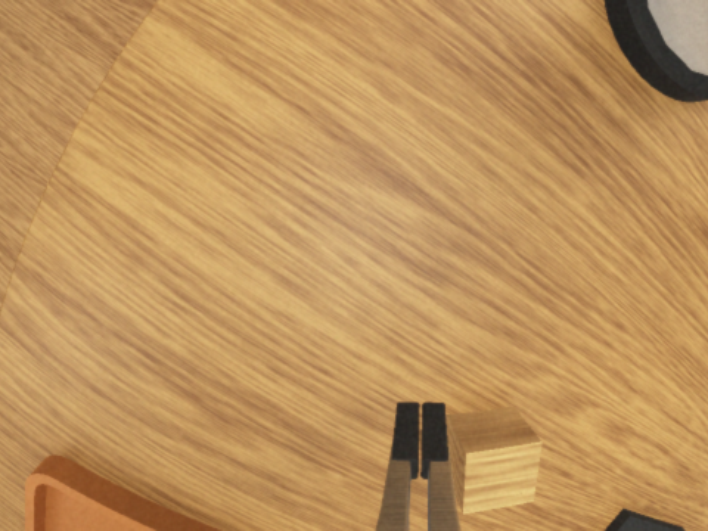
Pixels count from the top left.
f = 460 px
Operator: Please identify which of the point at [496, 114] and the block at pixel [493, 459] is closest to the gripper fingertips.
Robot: The block at pixel [493, 459]
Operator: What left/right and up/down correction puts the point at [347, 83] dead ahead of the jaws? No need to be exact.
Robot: Left: 3 cm, then up: 12 cm
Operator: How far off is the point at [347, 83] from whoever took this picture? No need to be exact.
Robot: 17 cm
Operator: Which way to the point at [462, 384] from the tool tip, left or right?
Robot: Right
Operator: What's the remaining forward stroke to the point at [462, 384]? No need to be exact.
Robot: 3 cm
